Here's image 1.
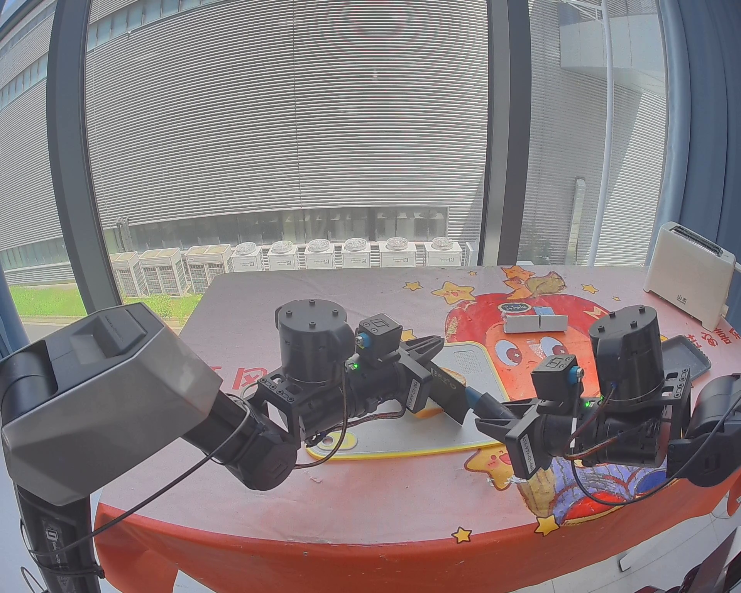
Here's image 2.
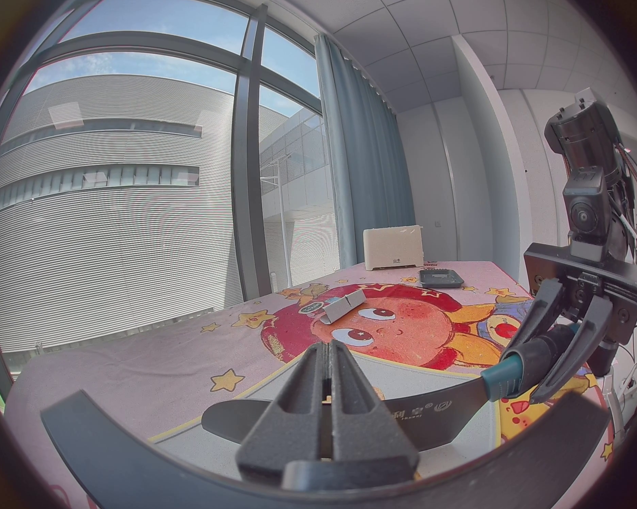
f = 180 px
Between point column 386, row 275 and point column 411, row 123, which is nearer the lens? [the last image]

point column 386, row 275

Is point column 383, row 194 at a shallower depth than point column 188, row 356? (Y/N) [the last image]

N

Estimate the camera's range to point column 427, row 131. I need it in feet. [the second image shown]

7.6

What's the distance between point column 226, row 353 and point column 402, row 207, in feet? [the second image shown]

8.1

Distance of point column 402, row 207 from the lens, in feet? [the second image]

7.2

